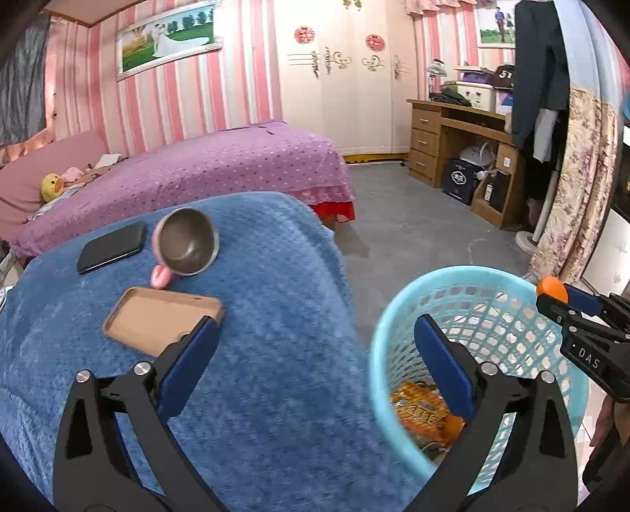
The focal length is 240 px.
**dist pixel 206,284 to pixel 484,234? In millimetres, please.**
1517

**Who's closer to the camera, pixel 484,341 or pixel 490,132?**
pixel 484,341

**Give me the range from the camera to pixel 206,284. In millimetres, please.**
244

**How far are pixel 290,382 and pixel 250,188 from each other? In millimetres, please.**
902

**Which is closer: pixel 484,234, pixel 250,188?**
pixel 250,188

**I'd like the distance from the camera to pixel 401,49. In millimetres, please.**
1875

**what is distance of pixel 290,382 to the camera
In millimetres, please.**
158

**How far does pixel 484,341 sit from pixel 401,49? In millimetres, please.**
2940

